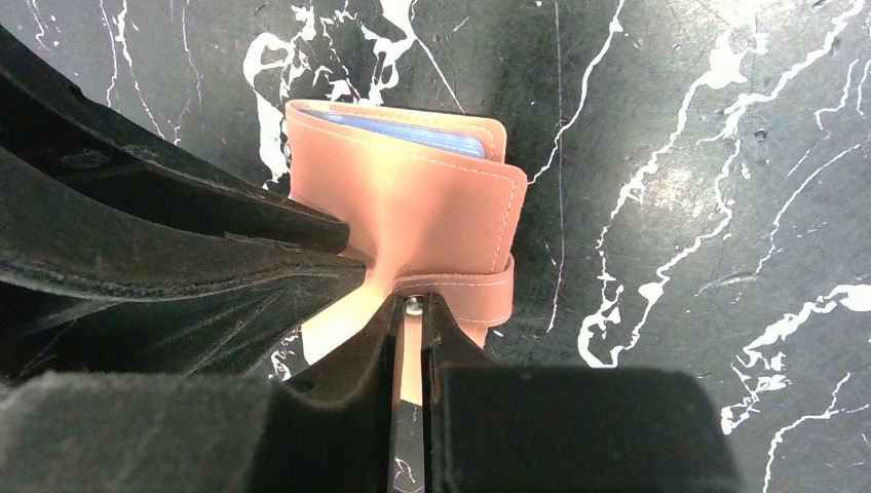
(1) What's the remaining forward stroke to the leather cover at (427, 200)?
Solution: 1.7 cm.
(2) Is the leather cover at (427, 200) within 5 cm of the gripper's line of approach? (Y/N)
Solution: Y
